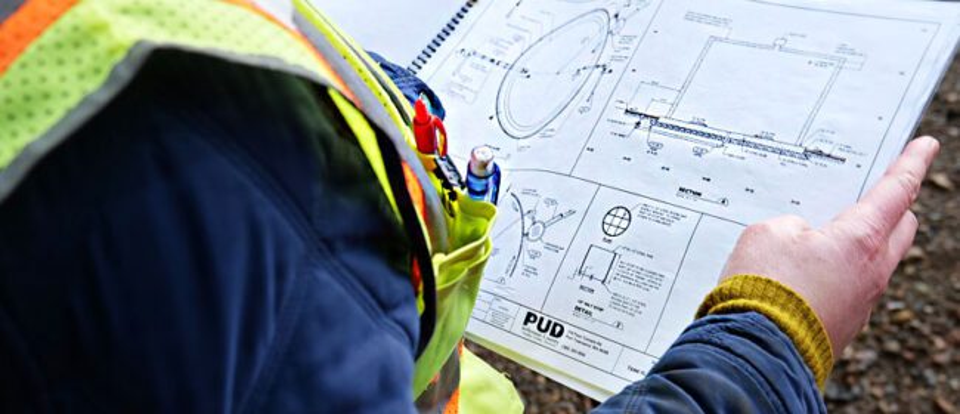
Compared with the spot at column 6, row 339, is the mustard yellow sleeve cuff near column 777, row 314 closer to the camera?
No
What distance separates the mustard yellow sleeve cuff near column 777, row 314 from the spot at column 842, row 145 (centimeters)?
Close to 16.1 cm.
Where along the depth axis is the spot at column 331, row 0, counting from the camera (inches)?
Depth: 42.5 in.
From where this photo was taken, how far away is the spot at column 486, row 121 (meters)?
I'd estimate 1.052 m.
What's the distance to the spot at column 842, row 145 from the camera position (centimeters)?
Depth: 93.1 cm.
